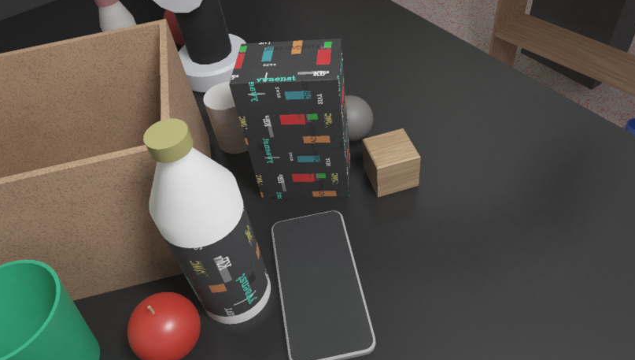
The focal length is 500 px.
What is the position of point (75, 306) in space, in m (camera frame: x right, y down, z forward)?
(-0.204, 0.107, 0.420)

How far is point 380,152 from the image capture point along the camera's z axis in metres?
0.529

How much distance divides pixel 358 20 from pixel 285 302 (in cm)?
50.8

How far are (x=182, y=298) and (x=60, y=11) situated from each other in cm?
73.7

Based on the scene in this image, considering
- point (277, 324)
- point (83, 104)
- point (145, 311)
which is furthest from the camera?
point (83, 104)

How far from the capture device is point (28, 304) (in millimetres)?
439

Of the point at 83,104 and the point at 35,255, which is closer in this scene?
the point at 35,255

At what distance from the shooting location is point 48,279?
41.8cm

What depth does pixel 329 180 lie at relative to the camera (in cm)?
53.5

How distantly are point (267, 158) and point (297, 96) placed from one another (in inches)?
3.55

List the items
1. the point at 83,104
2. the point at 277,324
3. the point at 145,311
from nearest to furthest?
the point at 145,311
the point at 277,324
the point at 83,104

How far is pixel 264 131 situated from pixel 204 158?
5.37 inches

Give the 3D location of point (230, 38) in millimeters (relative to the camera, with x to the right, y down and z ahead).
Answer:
(-128, -210, 738)

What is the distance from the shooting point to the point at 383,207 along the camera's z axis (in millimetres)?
541

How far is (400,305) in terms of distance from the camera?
46.2 cm

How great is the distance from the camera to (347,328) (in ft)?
1.455

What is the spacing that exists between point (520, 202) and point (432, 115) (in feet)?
0.537

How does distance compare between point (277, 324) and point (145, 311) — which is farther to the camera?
point (277, 324)

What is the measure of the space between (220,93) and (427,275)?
314 millimetres

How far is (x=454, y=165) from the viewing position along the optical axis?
0.570m

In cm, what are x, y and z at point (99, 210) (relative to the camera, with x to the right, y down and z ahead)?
(-18.5, 2.6, 42.2)

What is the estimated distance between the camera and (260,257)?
0.447 meters
